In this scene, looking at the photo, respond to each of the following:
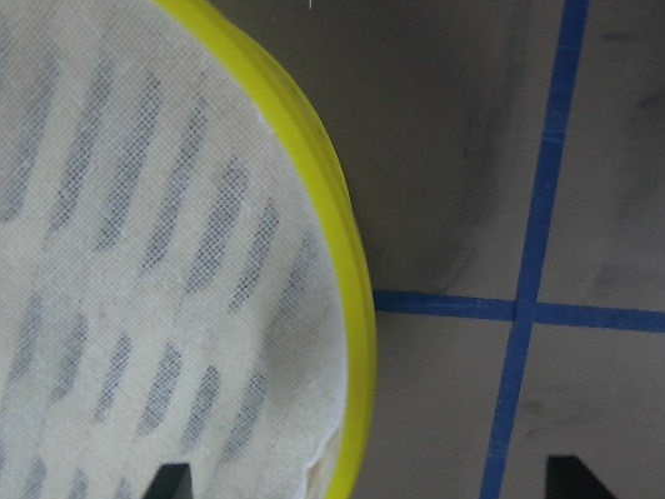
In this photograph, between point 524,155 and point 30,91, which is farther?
point 524,155

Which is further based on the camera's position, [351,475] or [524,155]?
[524,155]

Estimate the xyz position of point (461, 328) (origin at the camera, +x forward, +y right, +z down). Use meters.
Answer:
(0.264, 0.059, 0.036)

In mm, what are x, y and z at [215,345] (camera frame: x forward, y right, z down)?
(171, -35, 29)

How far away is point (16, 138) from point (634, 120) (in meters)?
0.230

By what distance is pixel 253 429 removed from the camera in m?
0.178

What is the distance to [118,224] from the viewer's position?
16.2 cm

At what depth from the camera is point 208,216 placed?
0.161 metres

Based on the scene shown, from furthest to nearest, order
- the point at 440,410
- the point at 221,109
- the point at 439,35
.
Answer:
the point at 440,410 → the point at 439,35 → the point at 221,109

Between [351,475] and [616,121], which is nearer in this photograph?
[351,475]

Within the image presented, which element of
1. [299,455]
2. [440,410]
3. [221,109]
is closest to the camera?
[221,109]

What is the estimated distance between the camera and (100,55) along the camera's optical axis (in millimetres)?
148

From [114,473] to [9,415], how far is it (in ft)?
0.121

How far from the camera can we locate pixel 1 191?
15.9 centimetres

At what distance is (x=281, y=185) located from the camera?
0.153 m

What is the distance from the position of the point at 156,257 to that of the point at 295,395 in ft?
0.190

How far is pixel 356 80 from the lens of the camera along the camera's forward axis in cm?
23.7

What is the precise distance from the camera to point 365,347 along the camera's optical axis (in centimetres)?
15.2

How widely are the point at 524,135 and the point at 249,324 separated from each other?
0.146 meters

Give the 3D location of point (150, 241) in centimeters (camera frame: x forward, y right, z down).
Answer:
(16.3, -5.1, -0.2)

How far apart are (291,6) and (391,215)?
94mm

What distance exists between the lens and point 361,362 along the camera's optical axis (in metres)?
0.152

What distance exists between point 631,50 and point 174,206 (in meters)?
0.195
